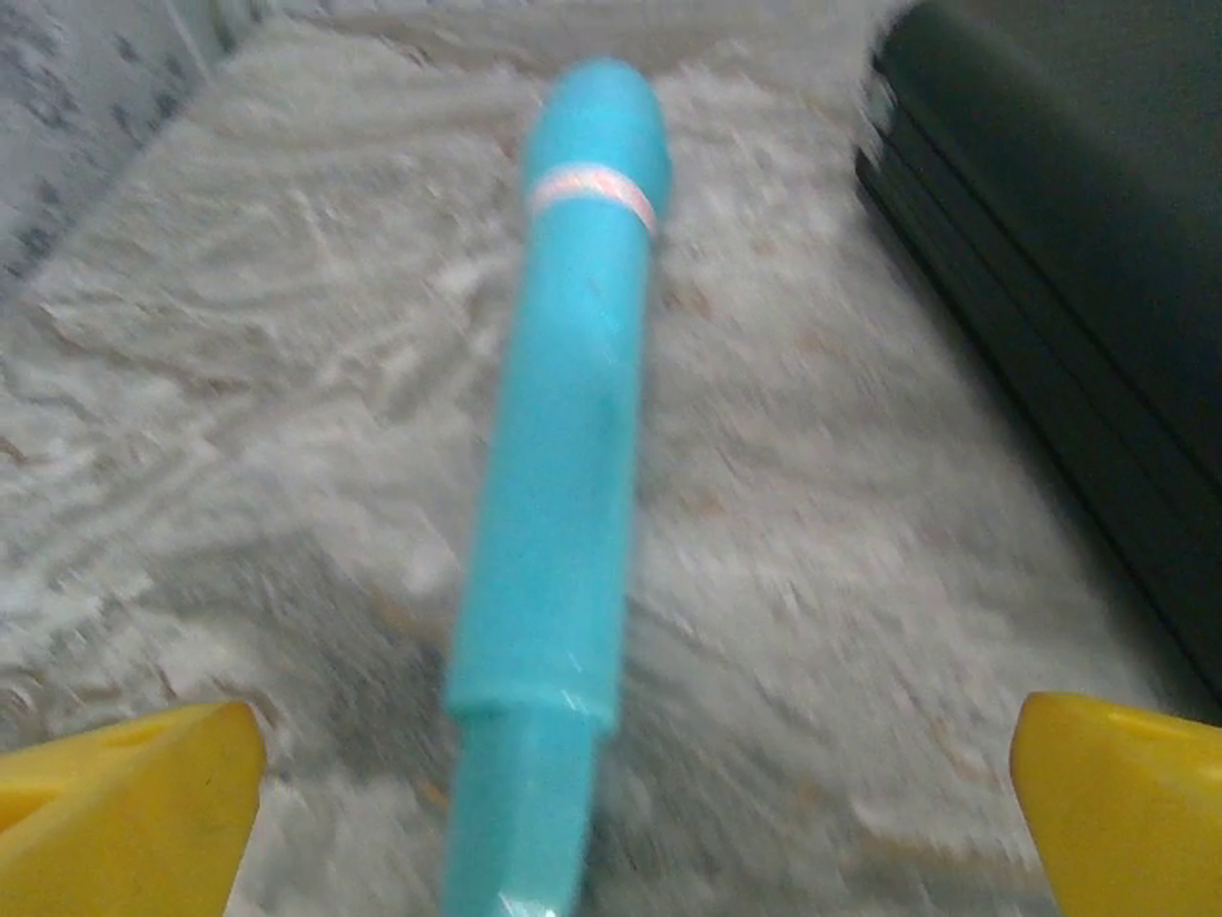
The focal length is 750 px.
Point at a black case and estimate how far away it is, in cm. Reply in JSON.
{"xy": [1070, 287], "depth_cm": 14.4}
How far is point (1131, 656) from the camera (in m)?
0.148
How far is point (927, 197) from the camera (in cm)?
19.0
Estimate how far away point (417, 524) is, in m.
0.184
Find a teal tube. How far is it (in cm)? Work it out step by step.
Position in the image: (564, 497)
Opposite edges: (486, 484), (632, 498)
Apparent size = √((632 - 486)² + (498 - 484)²) = 147 px
Real size ≈ 3.0 cm
Depth = focal length × real size / apparent size = 750 × 3.0 / 147 = 15.3 cm
